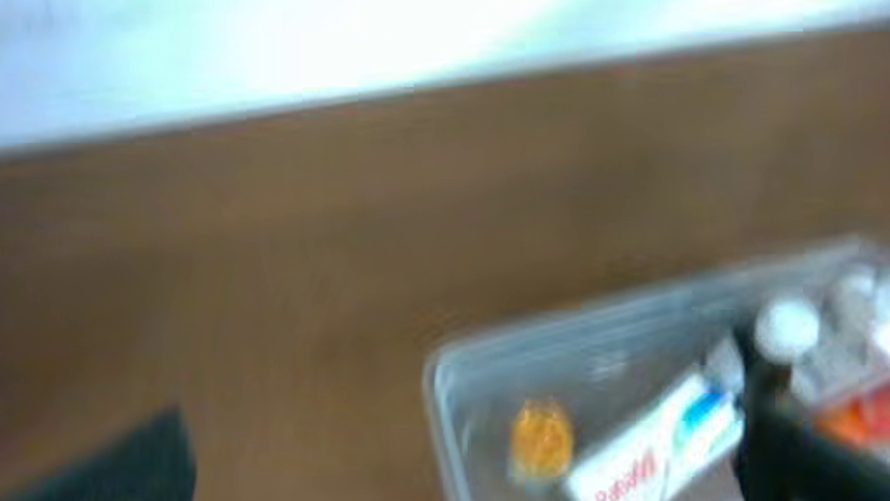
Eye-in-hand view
Q: Measure the sideways offset of the container at 598,355 from the jaws. I need it in centimetres.
A: right: 9.1
Q: How far must I push the gripper forward so the fingertips line up with the white cap at 788,322? I need it in centimetres. Leave out the unit.
A: 20.3
Q: Where does the white cap at 788,322 sit laterally compared with the fingertips? I need it in centimetres.
A: right: 18.6
Q: Ignoring left-right and up-down, how far ahead of the fingers along the approach axis is the container at 598,355? I need it in centimetres. Leave out the unit.
A: 25.3
